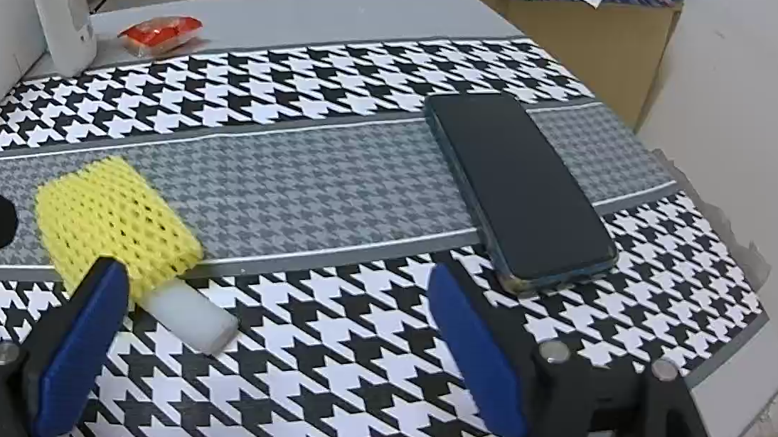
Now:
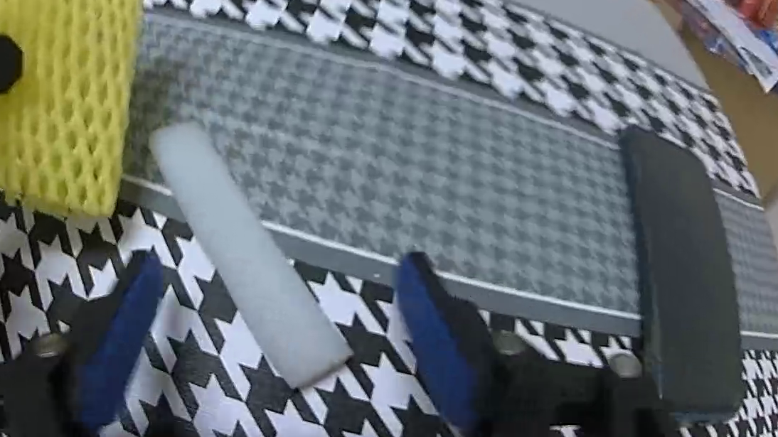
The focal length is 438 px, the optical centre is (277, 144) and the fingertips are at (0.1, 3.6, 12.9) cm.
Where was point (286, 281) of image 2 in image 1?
[184, 293]
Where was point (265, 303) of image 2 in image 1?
[174, 311]
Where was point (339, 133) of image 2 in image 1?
[193, 190]
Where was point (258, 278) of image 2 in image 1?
[162, 295]
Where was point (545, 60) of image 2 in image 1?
[347, 78]
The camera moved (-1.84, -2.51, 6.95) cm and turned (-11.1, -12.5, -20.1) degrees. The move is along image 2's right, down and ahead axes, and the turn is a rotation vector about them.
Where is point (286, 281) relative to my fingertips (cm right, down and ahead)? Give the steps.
Match in image 1: (184, 293)
Lens distortion: small
Without the rotation = (184, 293) rotated by (11.1, 12.5, 20.1) degrees = (253, 180)
Shift in y = 180 − 281 = -101 px
Pixels from centre = 180 − 144 = 36 px
Depth = (focal length × move down − pixels from centre × move ahead) ÷ shift = (438 × (-2.51) − 36 × 6.95) ÷ (-101) = (-1099.38 − 250.2) ÷ (-101) = -1349.58 ÷ (-101) = 13.4 cm
Right of the camera = (x − centre x) × depth ÷ focal length = (286 − 277) × 13.4 ÷ 438 = 0.3 cm
Down from the camera = (y − centre y) × depth ÷ focal length = (281 − 144) × 13.4 ÷ 438 = 4.2 cm
Offset = (right, down, depth) − fingertips = (0.3, 4.2, 13.4) − (0.1, 3.6, 12.9) = (0.2, 0.6, 0.5) cm
Between the fingers? yes
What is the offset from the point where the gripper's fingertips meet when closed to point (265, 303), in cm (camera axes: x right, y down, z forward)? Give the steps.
Match in image 1: (174, 311)
Lens distortion: small
Without the rotation = (174, 311) rotated by (11.1, 12.5, 20.1) degrees = (240, 191)
Shift in y = 191 − 303 = -112 px
Pixels from centre = 191 − 144 = 47 px
Depth = (focal length × move down − pixels from centre × move ahead) ÷ shift = (438 × (-2.51) − 47 × 6.95) ÷ (-112) = (-1099.38 − 326.65) ÷ (-112) = -1426.03 ÷ (-112) = 12.7 cm
Right of the camera ≈ -0.4 cm
Down from the camera ≈ 4.9 cm
Offset = (right, down, depth) − fingertips = (-0.4, 4.9, 12.7) − (0.1, 3.6, 12.9) = (-0.5, 1.3, -0.2) cm
Between the fingers? maybe
